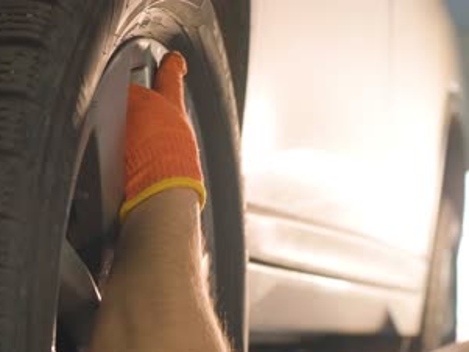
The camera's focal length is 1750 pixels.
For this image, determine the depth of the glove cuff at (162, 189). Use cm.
The glove cuff at (162, 189) sits about 171.0 cm away.
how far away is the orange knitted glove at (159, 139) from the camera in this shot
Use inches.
67.6 in, roughly.
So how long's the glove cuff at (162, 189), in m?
around 0.083 m
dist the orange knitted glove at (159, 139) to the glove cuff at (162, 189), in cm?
roughly 5.0 cm
